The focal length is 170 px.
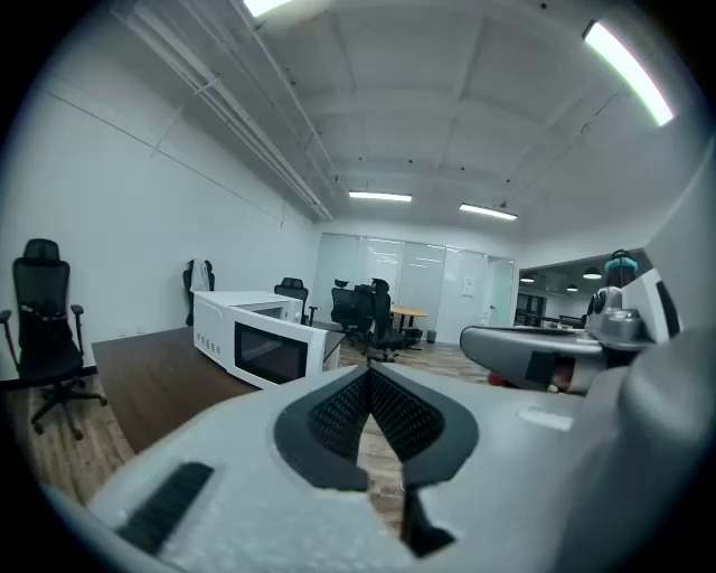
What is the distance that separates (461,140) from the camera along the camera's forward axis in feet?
6.784

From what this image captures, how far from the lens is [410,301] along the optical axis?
394.1 cm

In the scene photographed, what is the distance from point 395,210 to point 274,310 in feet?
13.456

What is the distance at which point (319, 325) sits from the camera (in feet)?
12.850

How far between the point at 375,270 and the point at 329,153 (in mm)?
2826

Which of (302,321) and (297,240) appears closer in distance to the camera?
(302,321)

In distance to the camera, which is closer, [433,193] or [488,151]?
[488,151]

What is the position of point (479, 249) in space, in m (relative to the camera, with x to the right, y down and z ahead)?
(2.993, -0.921, 3.736)

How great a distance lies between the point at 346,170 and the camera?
315.6cm

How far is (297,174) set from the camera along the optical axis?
91.58 inches

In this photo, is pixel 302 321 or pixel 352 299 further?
pixel 352 299

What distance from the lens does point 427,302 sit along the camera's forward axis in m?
3.877

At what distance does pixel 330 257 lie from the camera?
4294mm

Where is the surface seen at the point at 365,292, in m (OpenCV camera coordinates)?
(0.075, 0.141, 3.183)

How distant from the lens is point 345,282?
3681 millimetres

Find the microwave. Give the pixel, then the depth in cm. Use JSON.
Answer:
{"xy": [252, 337], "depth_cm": 45.3}

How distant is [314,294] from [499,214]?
4486 millimetres

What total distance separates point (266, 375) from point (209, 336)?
0.297 meters
